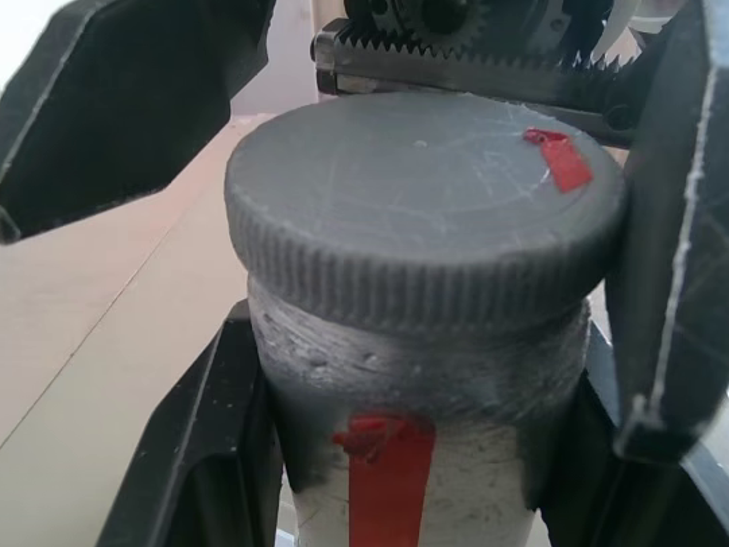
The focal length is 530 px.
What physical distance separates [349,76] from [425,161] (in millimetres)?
52

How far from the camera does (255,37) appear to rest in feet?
0.304

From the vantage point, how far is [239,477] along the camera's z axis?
6.0 centimetres

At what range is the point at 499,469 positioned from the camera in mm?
66

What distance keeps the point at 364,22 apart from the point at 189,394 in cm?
7.5

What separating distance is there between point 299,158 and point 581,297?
0.114 ft

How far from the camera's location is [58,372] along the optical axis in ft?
1.084

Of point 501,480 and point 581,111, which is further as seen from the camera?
point 581,111

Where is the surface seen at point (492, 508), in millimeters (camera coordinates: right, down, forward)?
(17, 32, 71)

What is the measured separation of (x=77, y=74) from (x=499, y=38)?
69 mm

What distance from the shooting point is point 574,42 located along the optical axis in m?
0.088

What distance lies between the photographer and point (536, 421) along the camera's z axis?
0.210 ft

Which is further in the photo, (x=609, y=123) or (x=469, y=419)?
(x=609, y=123)

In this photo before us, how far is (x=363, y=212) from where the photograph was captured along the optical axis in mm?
55

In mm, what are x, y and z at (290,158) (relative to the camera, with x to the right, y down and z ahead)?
(-9, -14, 62)

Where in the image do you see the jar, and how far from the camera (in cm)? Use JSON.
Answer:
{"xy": [419, 390], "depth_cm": 5.8}

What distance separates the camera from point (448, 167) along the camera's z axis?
60mm

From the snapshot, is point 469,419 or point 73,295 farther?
point 73,295
